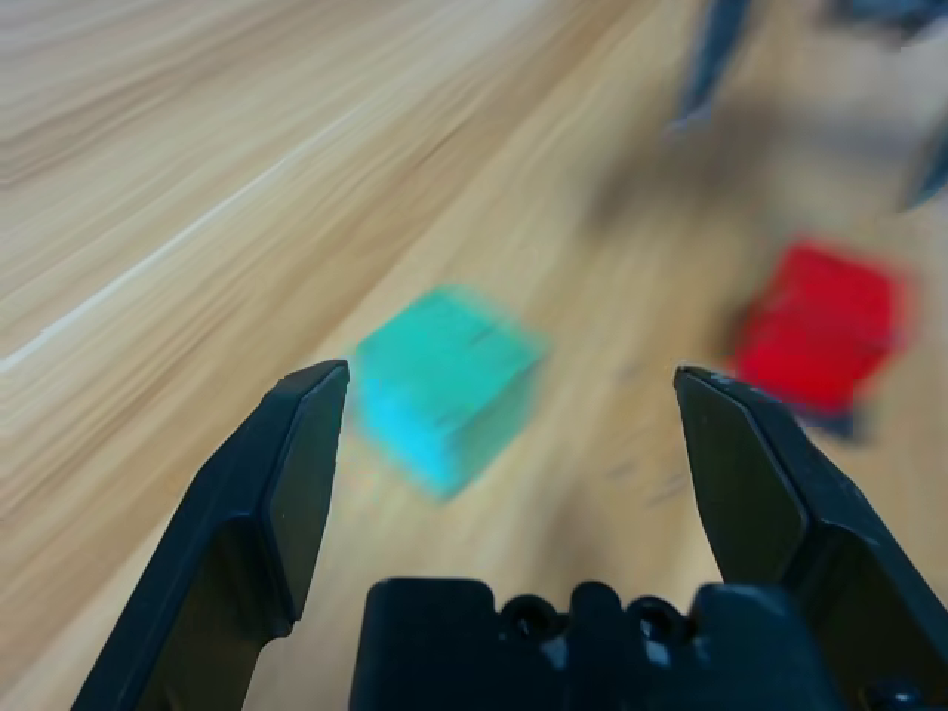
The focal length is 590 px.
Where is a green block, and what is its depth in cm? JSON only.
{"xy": [446, 388], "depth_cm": 15.5}
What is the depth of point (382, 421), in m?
0.169
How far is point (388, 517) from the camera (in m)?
0.172
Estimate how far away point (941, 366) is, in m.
0.229
